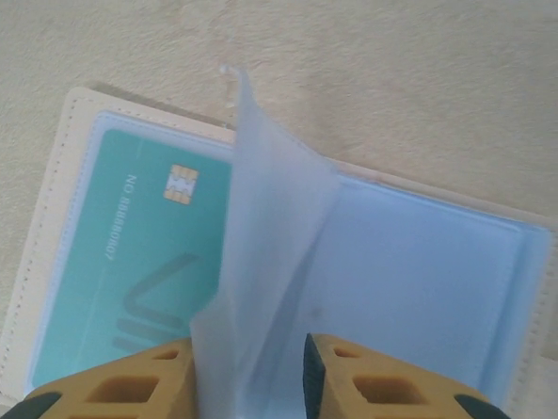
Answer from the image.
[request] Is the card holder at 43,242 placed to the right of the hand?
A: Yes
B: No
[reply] B
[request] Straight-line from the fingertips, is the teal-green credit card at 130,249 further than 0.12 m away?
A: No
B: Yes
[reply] A
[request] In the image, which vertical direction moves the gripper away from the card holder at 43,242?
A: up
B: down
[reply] B
